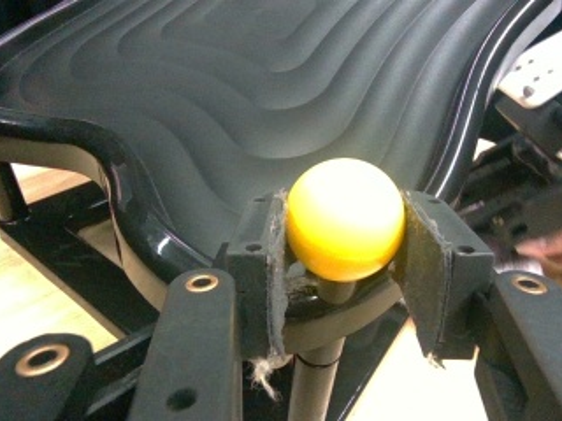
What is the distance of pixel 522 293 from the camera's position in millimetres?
62

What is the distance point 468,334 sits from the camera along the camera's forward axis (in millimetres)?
71

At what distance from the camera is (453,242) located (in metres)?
0.07

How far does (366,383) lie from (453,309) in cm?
14.7

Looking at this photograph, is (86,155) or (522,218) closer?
(86,155)

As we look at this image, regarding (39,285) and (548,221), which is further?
(39,285)

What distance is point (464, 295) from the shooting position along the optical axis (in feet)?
0.23

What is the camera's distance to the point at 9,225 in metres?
0.27

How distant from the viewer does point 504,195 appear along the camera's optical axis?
21.7cm

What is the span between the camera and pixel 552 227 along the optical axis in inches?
8.18

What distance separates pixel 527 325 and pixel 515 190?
0.627 ft

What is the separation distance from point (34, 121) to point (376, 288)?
15.9cm

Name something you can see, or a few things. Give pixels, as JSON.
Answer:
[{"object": "yellow ball", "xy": [343, 218]}]

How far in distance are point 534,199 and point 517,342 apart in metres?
0.18

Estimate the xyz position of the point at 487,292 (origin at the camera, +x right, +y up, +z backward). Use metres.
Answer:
(0.039, -0.015, -0.069)

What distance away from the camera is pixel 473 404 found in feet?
0.63

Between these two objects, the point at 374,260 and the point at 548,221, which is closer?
the point at 374,260

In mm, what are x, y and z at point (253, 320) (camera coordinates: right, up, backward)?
(-5, -21, -75)
